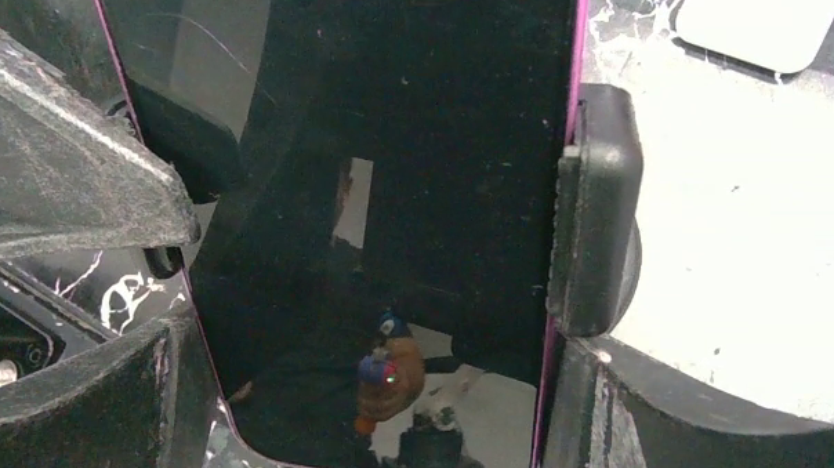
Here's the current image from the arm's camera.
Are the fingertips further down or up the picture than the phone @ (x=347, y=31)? down
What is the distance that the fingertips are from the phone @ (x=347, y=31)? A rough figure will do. 80 millimetres
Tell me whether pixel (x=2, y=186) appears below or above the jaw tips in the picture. above
